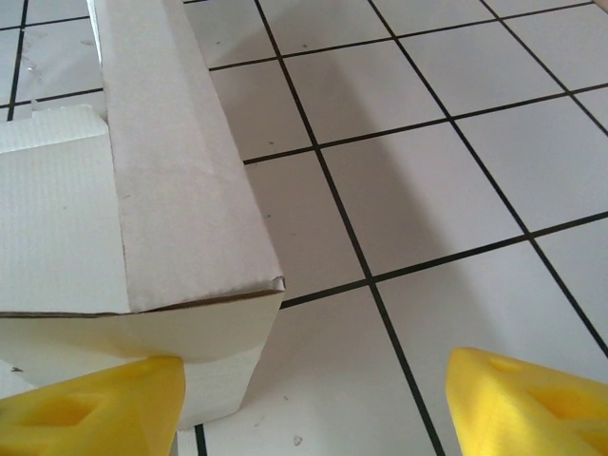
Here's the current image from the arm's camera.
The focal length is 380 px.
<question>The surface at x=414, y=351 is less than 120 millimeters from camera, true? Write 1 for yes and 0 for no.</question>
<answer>0</answer>
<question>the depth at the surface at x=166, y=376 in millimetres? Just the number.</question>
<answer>86</answer>
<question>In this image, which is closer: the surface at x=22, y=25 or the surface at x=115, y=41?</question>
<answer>surface at x=115, y=41</answer>
